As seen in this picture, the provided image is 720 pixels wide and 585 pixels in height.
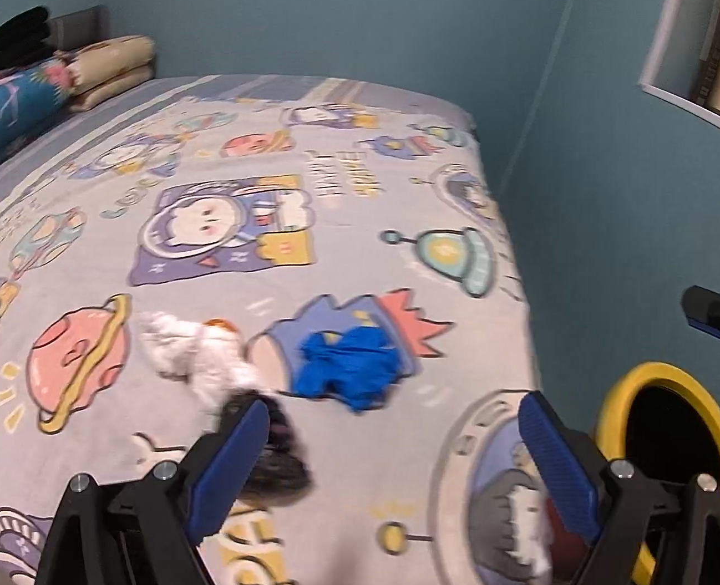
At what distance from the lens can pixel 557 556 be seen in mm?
189

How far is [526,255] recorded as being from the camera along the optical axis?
1.188 metres

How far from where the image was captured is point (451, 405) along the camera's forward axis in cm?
29.2

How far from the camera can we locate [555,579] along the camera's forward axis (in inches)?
7.09

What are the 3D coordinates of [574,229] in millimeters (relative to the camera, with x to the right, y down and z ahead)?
(633, -197, 860)

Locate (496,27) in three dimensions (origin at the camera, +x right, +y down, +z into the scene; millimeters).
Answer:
(562, -1197, 1087)

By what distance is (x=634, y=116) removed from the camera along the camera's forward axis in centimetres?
57.2

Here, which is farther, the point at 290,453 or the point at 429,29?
the point at 429,29

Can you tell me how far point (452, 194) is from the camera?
598 millimetres

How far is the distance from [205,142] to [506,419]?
787mm

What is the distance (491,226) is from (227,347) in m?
0.487

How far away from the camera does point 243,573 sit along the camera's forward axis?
0.542 ft

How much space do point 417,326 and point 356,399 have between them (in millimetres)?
119

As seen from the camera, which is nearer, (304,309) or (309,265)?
(304,309)

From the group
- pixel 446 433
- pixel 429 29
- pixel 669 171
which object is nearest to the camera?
pixel 446 433

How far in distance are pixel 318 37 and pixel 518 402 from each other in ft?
5.514

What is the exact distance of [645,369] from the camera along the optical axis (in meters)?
0.260

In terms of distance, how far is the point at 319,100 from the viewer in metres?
1.000

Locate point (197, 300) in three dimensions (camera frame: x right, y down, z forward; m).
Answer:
(-0.182, 0.008, 0.351)

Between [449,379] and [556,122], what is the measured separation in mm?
1252

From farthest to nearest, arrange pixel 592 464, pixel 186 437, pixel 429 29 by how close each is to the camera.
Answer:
pixel 429 29 > pixel 186 437 > pixel 592 464

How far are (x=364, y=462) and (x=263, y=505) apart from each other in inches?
3.44

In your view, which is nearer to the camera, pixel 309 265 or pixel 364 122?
pixel 309 265
